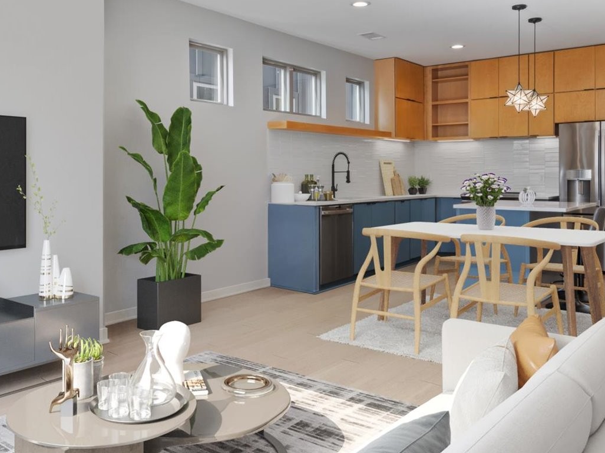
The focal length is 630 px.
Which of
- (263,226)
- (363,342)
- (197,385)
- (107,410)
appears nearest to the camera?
(107,410)

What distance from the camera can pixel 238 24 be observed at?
5.95 metres

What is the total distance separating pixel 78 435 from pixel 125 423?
159 mm

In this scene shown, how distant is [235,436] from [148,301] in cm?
274

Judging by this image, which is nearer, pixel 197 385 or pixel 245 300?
pixel 197 385

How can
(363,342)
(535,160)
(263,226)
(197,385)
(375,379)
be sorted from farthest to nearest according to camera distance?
(535,160)
(263,226)
(363,342)
(375,379)
(197,385)

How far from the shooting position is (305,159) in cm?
698

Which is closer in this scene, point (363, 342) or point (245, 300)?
point (363, 342)

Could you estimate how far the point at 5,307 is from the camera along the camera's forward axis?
3662 mm

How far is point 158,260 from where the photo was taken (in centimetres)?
486

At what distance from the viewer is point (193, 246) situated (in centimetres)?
568

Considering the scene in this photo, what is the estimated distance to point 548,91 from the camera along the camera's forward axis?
7.67 meters

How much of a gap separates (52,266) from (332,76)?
4511 millimetres

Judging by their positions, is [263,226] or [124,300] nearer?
[124,300]

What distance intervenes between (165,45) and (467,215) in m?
3.12

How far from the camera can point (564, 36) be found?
22.5ft

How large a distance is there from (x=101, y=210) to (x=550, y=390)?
3.54 meters

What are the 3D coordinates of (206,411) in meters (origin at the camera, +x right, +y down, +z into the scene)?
(-0.38, 0.72, 2.49)

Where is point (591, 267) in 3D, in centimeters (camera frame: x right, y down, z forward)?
(203, 28, 453)

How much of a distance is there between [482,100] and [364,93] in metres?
1.54

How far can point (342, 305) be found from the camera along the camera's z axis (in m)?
5.70

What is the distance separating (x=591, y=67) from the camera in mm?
7354

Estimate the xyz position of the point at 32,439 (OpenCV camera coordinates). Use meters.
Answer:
(-0.84, 0.66, 1.97)
